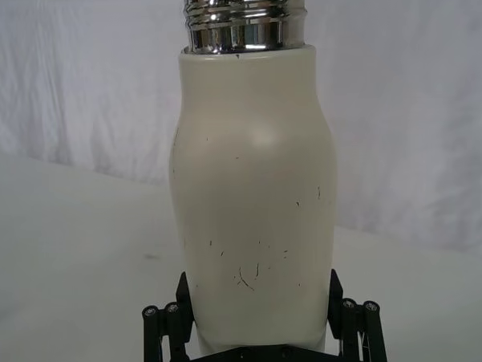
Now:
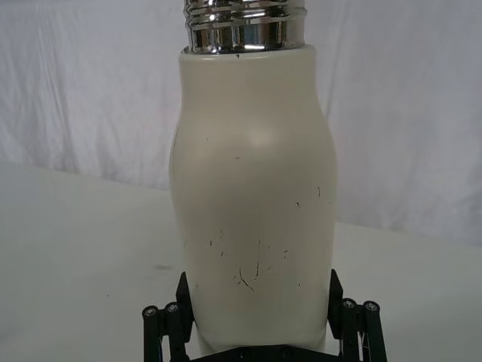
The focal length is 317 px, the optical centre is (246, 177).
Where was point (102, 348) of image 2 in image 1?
[97, 329]
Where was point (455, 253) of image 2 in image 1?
[421, 253]
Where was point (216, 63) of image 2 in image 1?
moved
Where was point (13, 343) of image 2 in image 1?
[15, 322]
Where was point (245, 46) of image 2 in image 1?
moved
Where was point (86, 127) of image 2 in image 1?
[81, 121]
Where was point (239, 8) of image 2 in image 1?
moved
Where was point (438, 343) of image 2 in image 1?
[395, 330]
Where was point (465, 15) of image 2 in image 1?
[438, 38]
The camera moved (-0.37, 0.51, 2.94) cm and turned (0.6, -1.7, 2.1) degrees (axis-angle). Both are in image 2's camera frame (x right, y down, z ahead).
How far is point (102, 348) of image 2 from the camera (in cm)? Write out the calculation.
Match in image 1: (97, 329)
Lens distortion: small
Without the rotation = (97, 329) rotated by (-0.6, 1.7, -2.1) degrees = (113, 336)
Shift in y = 336 - 348 = -12 px
Pixels from centre = 336 - 177 = 159 px
Depth = (focal length · move down - pixels from centre · move ahead) / shift = (317 · 0.51 - 159 · 2.94) / (-12) = (161.67 - 467.46) / (-12) = -305.79 / (-12) = 25.5 cm
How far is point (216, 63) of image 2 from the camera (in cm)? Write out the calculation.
Match in image 1: it moved, so can't triangulate
Estimated depth ≈ 9.7 cm
